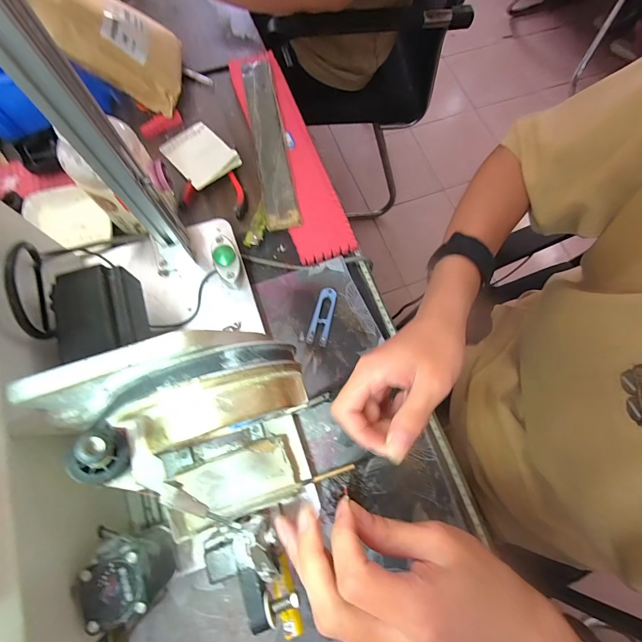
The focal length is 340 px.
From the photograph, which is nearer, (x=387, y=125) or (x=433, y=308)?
(x=433, y=308)

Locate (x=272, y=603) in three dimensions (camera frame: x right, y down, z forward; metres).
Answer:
(-0.031, 0.184, 0.219)

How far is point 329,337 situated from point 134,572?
0.865 feet

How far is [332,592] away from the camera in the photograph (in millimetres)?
171

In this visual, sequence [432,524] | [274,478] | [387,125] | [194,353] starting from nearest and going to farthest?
[194,353], [432,524], [274,478], [387,125]

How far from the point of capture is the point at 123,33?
0.39 metres

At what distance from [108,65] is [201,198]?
0.18 meters

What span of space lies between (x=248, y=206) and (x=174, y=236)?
131 mm

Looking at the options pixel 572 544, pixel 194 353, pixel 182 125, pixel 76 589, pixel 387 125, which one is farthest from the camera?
pixel 387 125

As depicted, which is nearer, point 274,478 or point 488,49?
point 274,478

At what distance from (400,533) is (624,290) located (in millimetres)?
270

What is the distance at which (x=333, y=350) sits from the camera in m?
0.39

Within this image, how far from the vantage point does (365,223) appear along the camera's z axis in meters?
1.21

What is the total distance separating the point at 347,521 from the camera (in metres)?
0.19

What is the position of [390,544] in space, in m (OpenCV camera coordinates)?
(0.042, 0.134, 0.201)

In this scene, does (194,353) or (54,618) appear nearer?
(194,353)

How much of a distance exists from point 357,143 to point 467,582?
4.342 ft

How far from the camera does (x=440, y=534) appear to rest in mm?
205

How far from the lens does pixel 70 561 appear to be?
0.822ft

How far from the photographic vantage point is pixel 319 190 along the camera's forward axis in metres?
0.44

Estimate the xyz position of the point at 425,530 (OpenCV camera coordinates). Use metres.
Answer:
(0.064, 0.128, 0.206)

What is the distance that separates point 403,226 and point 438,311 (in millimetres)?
1046

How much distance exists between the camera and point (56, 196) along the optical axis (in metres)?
0.41
